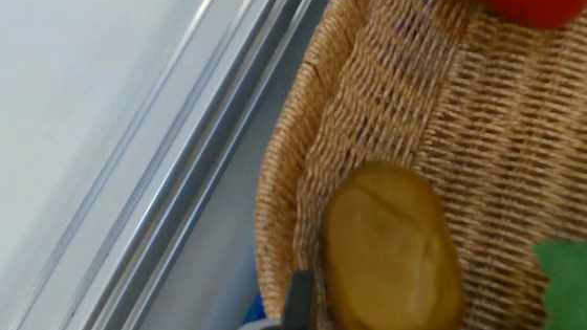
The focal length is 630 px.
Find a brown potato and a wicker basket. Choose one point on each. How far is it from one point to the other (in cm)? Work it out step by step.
Brown potato: at (392, 262), depth ≈ 24.8 cm
Wicker basket: at (493, 137), depth ≈ 31.6 cm
Gap in the image plane ≈ 7.7 cm
Depth gap = 31.6 - 24.8 = 6.8 cm
Distance = √(gap in the image plane² + depth gap²) = √(7.7² + 6.8²) = 10.3 cm
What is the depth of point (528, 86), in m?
0.32
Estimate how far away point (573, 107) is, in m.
0.31
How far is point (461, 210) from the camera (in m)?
0.31
